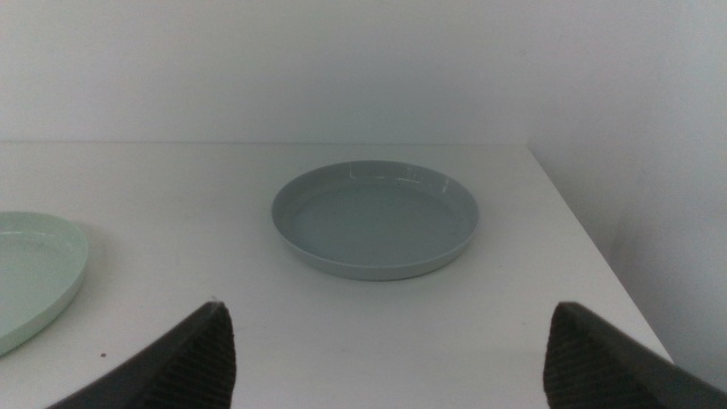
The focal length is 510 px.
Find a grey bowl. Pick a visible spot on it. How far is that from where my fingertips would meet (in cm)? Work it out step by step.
Where the fingertips would meet: at (392, 340), depth ≈ 11.9 cm
Grey bowl: at (375, 218), depth ≈ 48.2 cm
Forward = object depth - fingertip depth = 48.2 - 11.9 = 36.3 cm
Right of the fingertips ≈ 0.4 cm
Down from the fingertips ≈ -1.7 cm
Straight-line distance = sqrt(forward^2 + right^2 + down^2) = sqrt(36.3^2 + 0.4^2 + (-1.7)^2) = 36.3 cm
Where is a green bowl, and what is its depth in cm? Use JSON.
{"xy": [33, 273], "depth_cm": 39.6}
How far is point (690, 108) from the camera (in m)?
0.55
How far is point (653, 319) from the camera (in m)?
0.59
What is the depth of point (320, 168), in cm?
52.2
